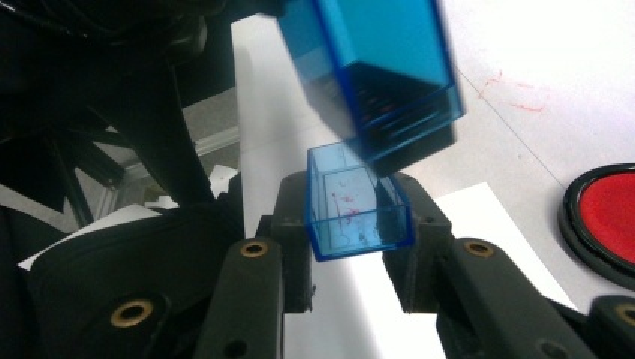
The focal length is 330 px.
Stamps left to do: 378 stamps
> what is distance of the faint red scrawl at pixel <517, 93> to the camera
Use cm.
23.6 cm
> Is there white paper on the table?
Yes, there is.
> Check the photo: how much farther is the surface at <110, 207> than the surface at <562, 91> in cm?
109.2 cm
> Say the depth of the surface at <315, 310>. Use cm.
18.5 cm
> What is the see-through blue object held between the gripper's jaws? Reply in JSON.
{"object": "clear blue plastic cap"}
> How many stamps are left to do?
There are 378 stamps left to do.
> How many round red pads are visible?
There is one round red pad.
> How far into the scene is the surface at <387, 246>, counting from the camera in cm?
7.6 cm
